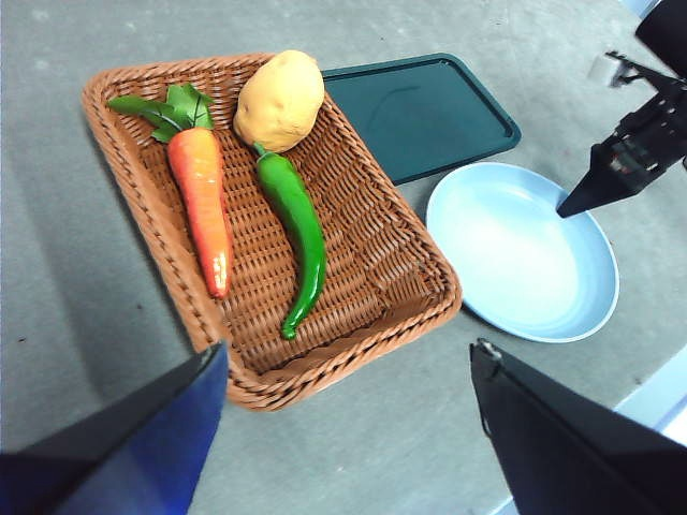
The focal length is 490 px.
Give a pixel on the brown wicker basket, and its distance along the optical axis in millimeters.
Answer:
[119,172], 332 millimeters

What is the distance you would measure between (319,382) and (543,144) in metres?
0.460

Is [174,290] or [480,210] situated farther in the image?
[480,210]

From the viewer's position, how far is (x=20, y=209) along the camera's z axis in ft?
1.204

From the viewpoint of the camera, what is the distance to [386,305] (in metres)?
0.399

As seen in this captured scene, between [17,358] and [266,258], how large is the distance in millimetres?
178

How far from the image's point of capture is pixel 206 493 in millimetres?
307

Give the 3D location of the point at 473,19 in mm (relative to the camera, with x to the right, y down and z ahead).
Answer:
(181, -353, 725)

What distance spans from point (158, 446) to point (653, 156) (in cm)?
46.2

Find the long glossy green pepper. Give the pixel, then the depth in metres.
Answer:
(301, 221), 0.385 metres

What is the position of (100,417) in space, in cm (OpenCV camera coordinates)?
(-4.6, 2.9, 8.9)

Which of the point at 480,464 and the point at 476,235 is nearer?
the point at 480,464

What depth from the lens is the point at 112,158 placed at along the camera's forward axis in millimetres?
337

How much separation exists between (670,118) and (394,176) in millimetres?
240

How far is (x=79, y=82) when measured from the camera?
17.62 inches

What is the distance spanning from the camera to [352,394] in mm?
367

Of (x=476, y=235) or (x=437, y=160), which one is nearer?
(x=476, y=235)

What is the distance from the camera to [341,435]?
0.350m

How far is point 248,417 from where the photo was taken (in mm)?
337
